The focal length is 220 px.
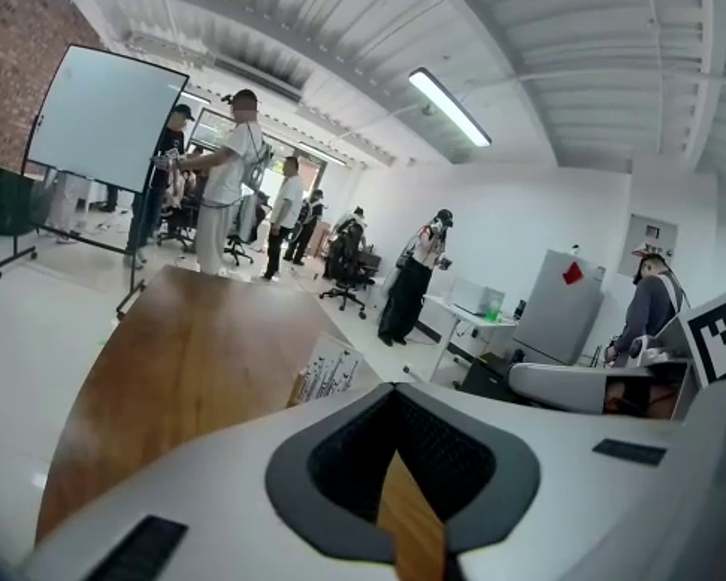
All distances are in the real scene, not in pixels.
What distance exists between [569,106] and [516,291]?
220.9 cm

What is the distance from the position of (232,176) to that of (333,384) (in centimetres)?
176.3

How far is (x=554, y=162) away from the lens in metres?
1.921

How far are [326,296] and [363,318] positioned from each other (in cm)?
67.6

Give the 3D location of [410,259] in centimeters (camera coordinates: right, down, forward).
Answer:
(52.9, -35.5, 249.8)

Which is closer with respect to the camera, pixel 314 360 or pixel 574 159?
pixel 314 360

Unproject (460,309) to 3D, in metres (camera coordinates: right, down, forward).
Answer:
(0.821, 0.176, 1.802)

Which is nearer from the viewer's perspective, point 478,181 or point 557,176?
point 557,176

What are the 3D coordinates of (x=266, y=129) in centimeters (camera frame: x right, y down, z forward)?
(-231.3, -357.8, 429.8)

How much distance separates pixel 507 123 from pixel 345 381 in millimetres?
3191

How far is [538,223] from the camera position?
7.455 ft

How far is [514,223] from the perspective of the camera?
253.0cm

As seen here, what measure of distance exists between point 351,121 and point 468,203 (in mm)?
2646

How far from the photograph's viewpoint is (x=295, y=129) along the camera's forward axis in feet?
14.850

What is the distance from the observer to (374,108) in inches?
112.40

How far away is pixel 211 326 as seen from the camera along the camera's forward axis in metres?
0.535

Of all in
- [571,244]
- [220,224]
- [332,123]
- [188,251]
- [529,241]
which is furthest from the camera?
[332,123]

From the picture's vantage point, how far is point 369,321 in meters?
3.126

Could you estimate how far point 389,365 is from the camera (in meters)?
2.210

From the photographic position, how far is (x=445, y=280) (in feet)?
10.867

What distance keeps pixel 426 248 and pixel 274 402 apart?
7.477 ft

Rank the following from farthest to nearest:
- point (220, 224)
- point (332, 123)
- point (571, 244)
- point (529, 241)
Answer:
point (332, 123)
point (529, 241)
point (571, 244)
point (220, 224)

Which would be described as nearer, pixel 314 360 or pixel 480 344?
pixel 314 360
